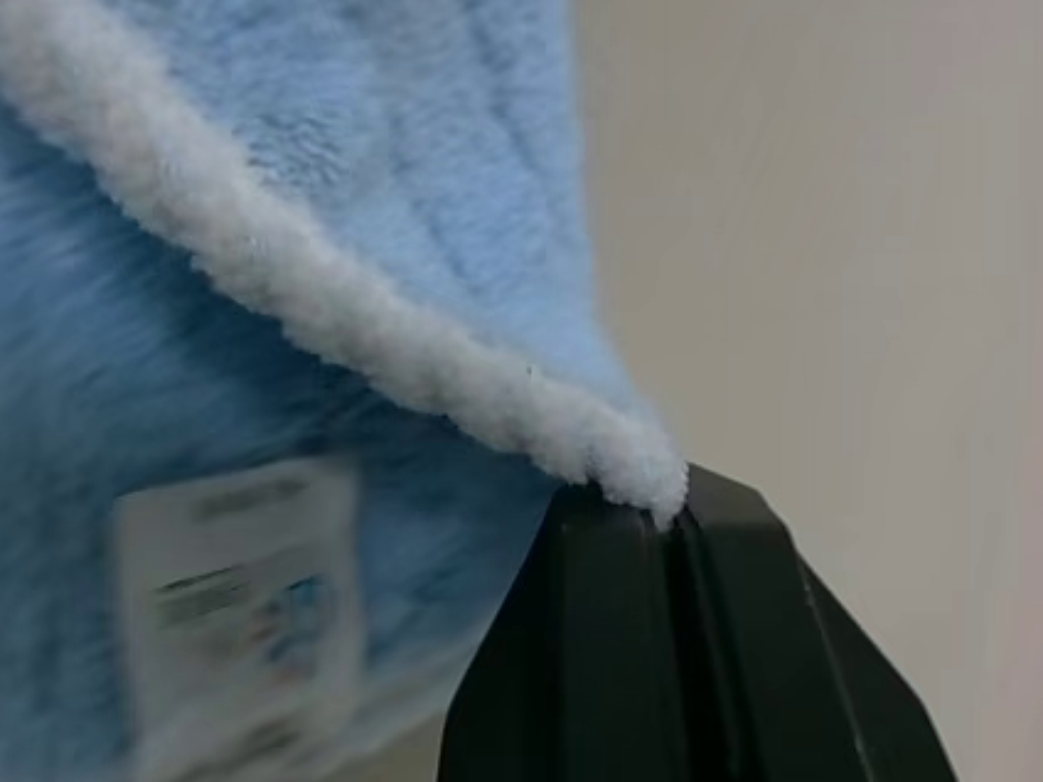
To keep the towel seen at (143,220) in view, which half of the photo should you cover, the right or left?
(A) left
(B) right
(B)
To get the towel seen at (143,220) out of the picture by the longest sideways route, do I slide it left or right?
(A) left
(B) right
(B)
